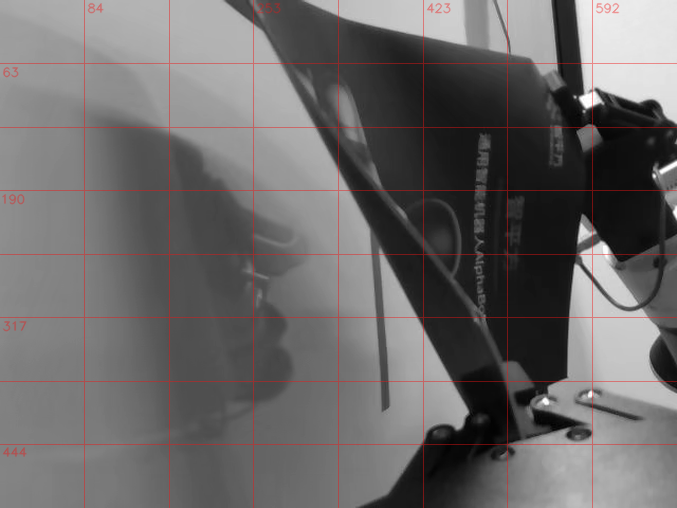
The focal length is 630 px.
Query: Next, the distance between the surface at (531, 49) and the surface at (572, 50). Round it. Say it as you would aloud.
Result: eleven centimetres
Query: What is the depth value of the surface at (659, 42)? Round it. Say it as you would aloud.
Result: one hundred sixty-seven centimetres
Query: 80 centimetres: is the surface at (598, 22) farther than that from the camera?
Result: yes
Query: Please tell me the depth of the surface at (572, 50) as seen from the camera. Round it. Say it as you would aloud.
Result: one hundred eighty-two centimetres
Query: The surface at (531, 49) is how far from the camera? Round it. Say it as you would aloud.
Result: one hundred eighty-three centimetres
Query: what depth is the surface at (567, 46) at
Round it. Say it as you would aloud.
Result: one hundred eighty-two centimetres
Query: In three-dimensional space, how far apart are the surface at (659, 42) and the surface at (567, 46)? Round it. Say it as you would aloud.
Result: twenty-five centimetres
